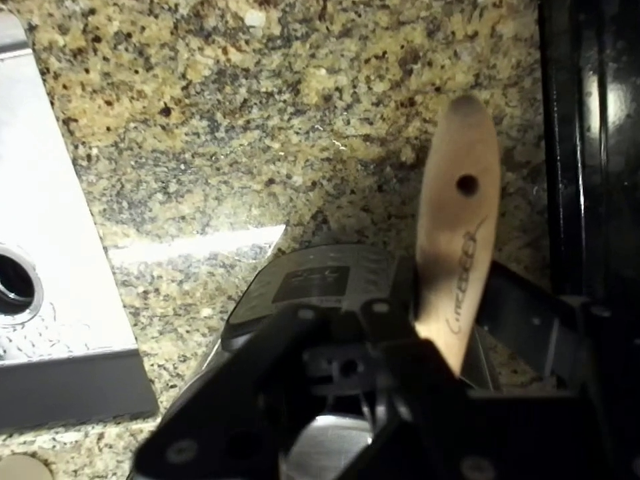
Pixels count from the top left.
In this picture, how far from the camera is point (x=268, y=253)?
0.440 m.
How far does point (x=200, y=230) lie from the point of view of this shot?
0.441 m.
When you look at this picture and think about how far things are from the camera, which would you say is nearer, point (x=167, y=457) or point (x=174, y=133)?
Point (x=167, y=457).
Measure how far point (x=174, y=133) and point (x=268, y=253) are from each other.
0.127 m.
How far is point (x=503, y=93) from where the picture was taken?
0.373 m.
Tell me how far it is between point (x=167, y=457) and point (x=190, y=54).
0.368 m.
